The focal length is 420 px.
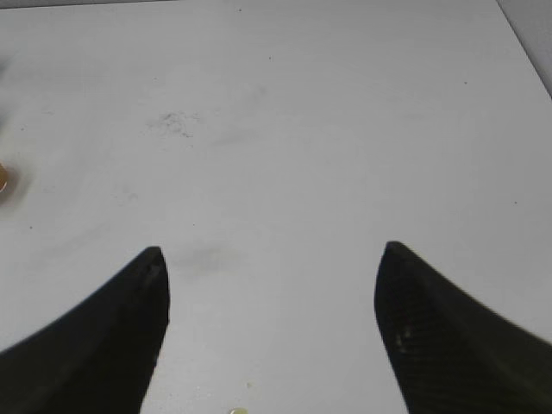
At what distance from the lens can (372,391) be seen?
1.004 ft

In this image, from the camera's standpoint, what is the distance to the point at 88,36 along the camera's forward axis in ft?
1.962

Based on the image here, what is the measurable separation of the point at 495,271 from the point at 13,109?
0.550 m

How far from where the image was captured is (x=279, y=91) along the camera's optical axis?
1.672ft

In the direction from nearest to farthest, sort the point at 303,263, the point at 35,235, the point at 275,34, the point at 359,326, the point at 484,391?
1. the point at 484,391
2. the point at 359,326
3. the point at 303,263
4. the point at 35,235
5. the point at 275,34

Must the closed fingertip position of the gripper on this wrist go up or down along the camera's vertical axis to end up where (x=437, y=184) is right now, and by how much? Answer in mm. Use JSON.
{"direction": "up", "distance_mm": 33}

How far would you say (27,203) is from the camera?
0.427 metres

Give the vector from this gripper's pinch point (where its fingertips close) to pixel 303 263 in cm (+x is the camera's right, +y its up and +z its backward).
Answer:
(2.3, -3.8, -24.9)

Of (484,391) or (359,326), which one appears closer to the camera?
(484,391)

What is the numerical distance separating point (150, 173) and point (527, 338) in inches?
16.08

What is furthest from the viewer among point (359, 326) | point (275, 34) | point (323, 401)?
point (275, 34)

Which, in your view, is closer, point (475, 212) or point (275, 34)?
point (475, 212)

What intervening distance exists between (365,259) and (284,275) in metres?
0.072

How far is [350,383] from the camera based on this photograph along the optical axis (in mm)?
310

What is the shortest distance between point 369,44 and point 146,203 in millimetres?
350

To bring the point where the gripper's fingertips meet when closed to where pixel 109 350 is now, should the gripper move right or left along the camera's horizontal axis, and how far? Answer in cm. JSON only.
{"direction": "left", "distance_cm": 3.0}

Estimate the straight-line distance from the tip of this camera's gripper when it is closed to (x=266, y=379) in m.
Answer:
0.225

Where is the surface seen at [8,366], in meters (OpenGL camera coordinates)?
(-0.041, -0.027, -0.065)

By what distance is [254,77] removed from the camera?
528mm

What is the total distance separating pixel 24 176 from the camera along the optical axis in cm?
44.9

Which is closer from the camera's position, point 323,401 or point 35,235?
point 323,401

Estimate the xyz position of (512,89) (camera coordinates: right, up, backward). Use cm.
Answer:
(26.9, 11.7, -48.9)

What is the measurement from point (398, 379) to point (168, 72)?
0.507m

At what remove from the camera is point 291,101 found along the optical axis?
1.634 feet

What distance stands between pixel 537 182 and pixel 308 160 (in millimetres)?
221

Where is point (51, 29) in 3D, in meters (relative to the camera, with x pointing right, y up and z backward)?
(-0.325, 0.232, -0.613)

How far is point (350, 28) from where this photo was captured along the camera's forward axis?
1.895ft
